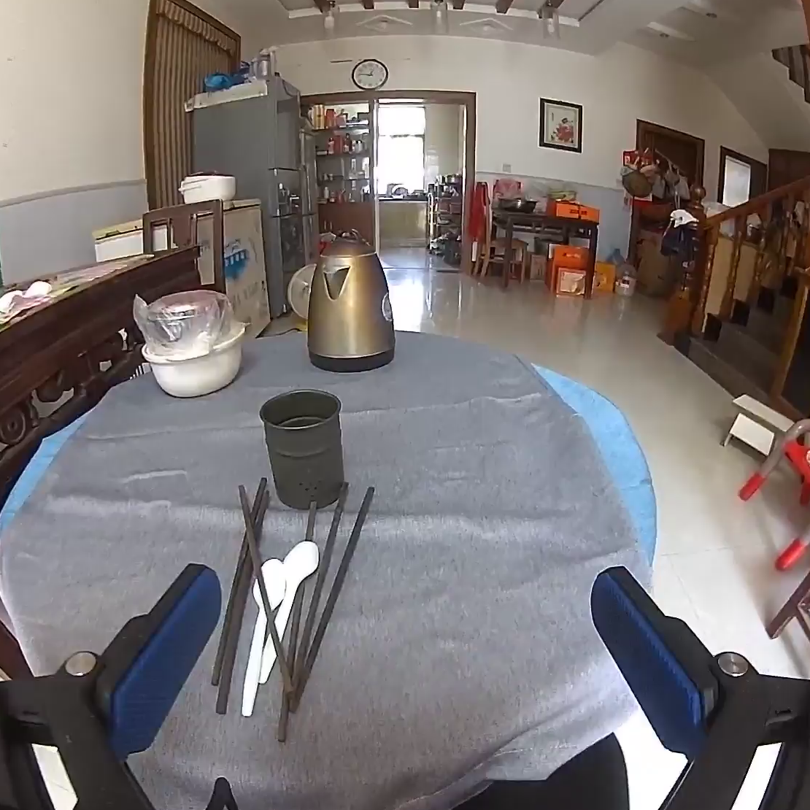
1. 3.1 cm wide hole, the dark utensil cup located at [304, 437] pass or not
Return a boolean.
False
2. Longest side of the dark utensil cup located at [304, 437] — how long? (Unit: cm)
My estimate is 12.1 cm.
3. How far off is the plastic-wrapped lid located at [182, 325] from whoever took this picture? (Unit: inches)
It's 24.0 in away.
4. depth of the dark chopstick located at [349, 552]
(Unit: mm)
It's 397 mm away.
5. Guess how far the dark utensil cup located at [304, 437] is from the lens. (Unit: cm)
That's 40.7 cm.
